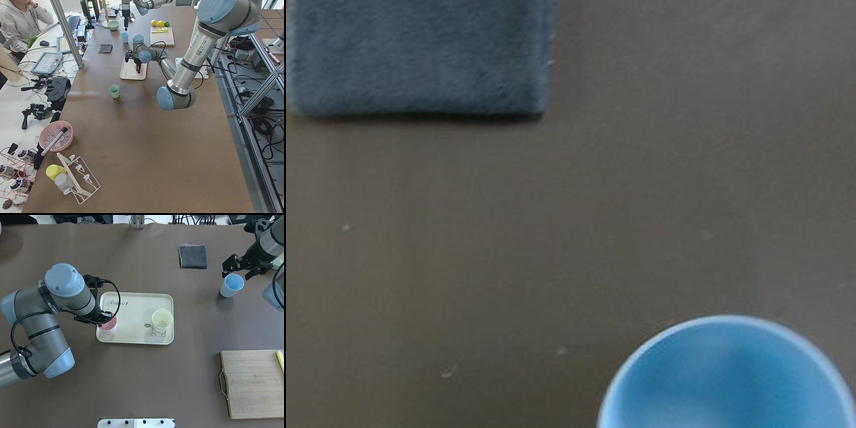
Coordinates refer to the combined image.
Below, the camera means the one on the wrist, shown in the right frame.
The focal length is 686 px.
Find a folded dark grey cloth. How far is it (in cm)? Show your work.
Pixel: (423, 8)
Edge pixels: (287, 11), (552, 11)
Apparent span = 552 - 287 = 265 px
Actual span: about 12.5 cm
Depth = focal length * actual span / apparent span = 686 * 12.5 / 265 = 32.4 cm
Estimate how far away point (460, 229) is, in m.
0.316
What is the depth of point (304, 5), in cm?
32.2
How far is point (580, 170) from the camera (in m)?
0.306
